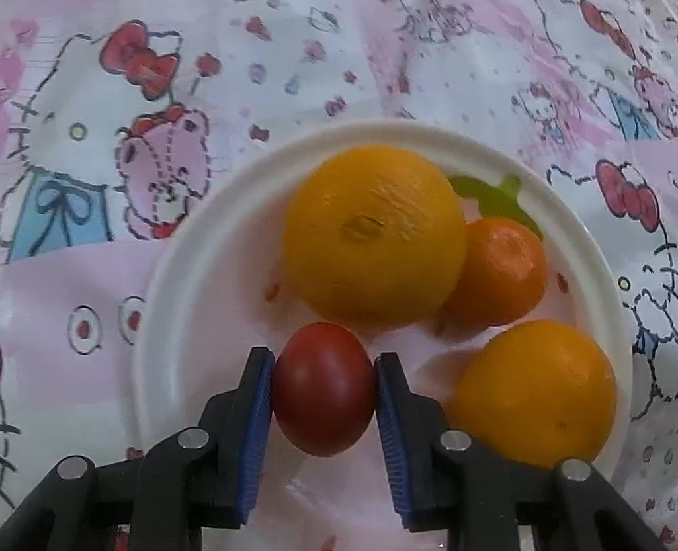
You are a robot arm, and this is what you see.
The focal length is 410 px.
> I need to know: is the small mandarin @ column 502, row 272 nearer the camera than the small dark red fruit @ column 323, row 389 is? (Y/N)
N
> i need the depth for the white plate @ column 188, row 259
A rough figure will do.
around 13 centimetres
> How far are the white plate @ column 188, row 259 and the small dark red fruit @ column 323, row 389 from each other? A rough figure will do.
around 7 centimetres
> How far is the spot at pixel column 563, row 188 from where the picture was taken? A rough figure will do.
around 18 centimetres
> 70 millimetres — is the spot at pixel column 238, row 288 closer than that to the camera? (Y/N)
N
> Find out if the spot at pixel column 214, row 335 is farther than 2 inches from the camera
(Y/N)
Y
